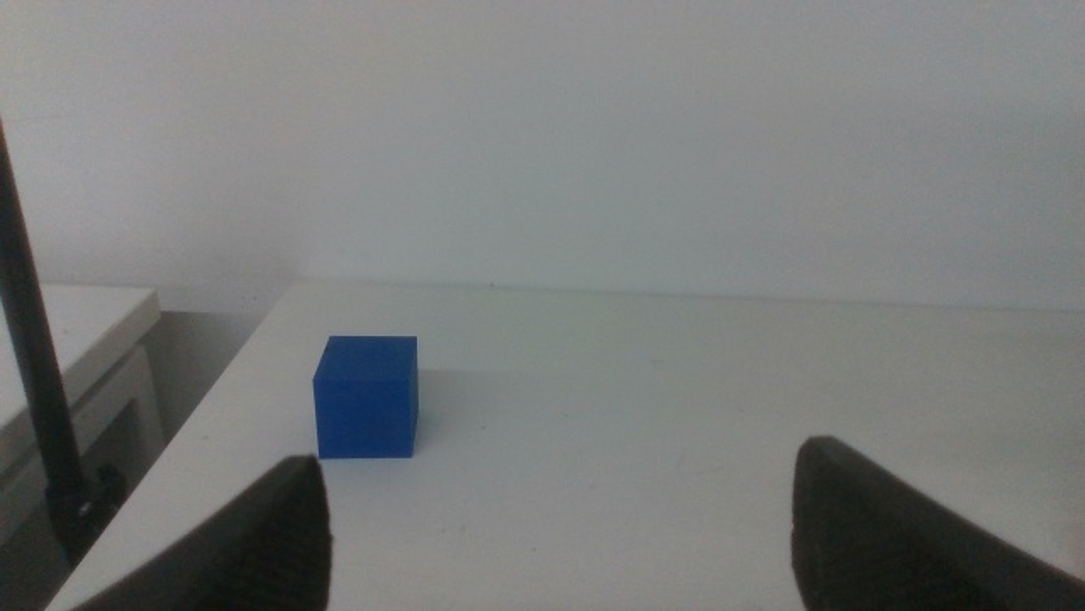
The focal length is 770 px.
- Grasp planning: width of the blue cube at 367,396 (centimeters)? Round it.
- I'd estimate 6cm.
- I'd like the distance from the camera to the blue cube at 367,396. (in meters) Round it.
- The camera is 0.42m from the blue cube at 367,396.
